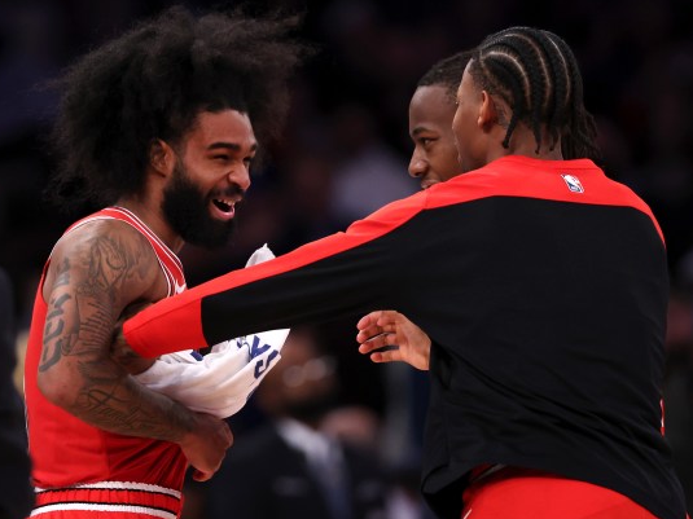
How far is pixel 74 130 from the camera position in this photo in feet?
29.2

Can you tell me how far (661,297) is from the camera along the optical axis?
24.2 ft

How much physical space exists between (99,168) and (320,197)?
9.97 m

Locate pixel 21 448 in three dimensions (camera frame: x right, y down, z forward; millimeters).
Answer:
(-767, 446, 6689)

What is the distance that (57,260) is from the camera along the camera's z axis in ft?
25.8

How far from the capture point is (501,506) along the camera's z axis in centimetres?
686

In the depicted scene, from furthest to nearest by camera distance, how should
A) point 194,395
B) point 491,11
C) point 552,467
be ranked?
point 491,11
point 194,395
point 552,467

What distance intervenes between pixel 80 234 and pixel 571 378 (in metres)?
1.69

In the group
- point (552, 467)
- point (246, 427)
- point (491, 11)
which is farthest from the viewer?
point (491, 11)

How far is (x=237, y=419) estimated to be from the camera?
1729 centimetres

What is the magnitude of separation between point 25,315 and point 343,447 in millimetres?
2277

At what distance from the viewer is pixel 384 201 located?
19124mm

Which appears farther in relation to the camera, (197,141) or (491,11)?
(491,11)

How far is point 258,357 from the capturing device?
805cm

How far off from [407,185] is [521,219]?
1246 cm

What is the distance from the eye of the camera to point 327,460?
15.9 metres

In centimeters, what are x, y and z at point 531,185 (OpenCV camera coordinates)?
(46, -19, 711)

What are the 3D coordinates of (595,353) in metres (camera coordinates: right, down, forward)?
(0.61, 0.23, 6.94)

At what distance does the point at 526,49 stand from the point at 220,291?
1.02 meters

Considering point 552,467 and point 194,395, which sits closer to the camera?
point 552,467

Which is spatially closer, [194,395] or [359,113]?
[194,395]

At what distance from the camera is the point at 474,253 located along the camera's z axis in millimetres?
6959

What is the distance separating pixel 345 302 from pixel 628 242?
2.44ft
